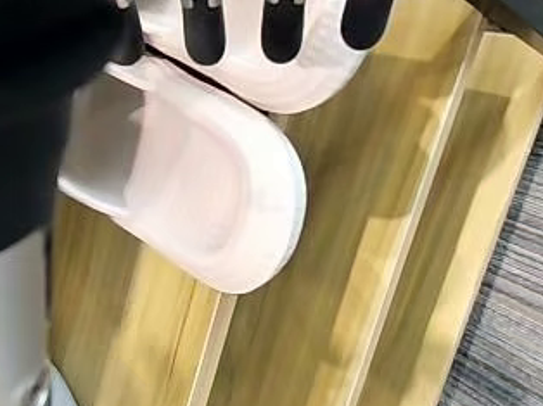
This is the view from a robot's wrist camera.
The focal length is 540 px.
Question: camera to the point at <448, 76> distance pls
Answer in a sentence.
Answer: The depth of the point at <448, 76> is 15.2 inches.

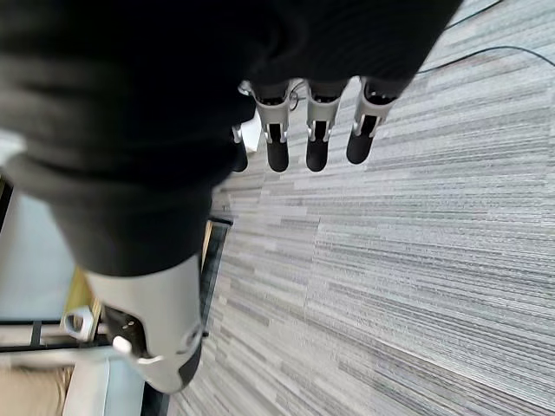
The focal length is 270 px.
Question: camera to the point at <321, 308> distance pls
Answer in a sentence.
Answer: The depth of the point at <321, 308> is 30.7 inches.

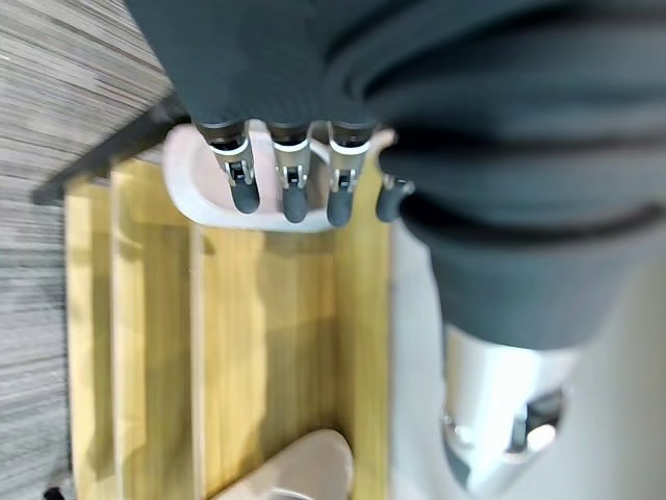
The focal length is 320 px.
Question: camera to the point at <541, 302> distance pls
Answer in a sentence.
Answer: The depth of the point at <541, 302> is 2.7 inches.

